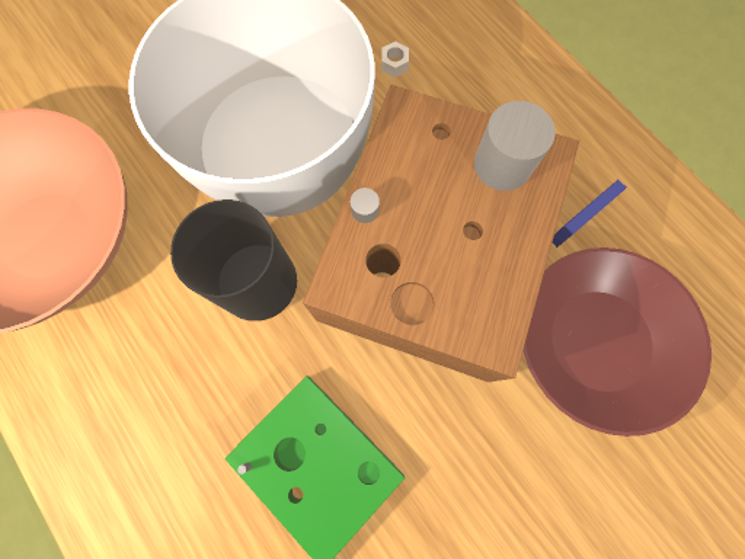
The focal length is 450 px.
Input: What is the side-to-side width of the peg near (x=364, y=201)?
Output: roughly 20mm
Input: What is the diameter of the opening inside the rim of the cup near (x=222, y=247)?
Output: roughly 65mm
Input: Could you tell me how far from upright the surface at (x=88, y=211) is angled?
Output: roughly 86 degrees
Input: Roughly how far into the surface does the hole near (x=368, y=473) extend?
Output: roughly 5mm
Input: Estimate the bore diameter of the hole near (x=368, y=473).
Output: roughly 16mm
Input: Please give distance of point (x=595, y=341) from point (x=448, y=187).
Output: roughly 176mm
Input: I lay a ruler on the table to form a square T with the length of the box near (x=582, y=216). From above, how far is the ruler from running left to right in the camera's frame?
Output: roughly 52 degrees
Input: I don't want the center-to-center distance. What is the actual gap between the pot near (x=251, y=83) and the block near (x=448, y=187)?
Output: roughly 5mm
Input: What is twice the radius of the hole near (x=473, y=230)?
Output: roughly 14mm
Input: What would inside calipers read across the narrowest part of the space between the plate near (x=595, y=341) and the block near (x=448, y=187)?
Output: roughly 5mm
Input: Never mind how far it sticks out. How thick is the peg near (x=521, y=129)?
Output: roughly 42mm
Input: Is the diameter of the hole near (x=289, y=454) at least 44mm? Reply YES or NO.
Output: NO
